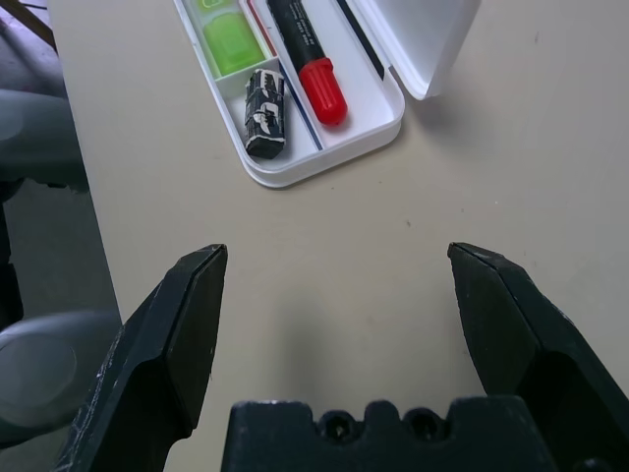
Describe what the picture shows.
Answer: A black gripper is over a beige tabletop, facing an open white case that holds a black marker with a red cap, a bright green item, a small dark block and some thin sticks.
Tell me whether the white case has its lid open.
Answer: Yes, the white case's lid is open.
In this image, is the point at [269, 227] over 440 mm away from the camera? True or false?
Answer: false
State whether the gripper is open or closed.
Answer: It is open.
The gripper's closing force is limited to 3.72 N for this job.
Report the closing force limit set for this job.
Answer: 3.72 N
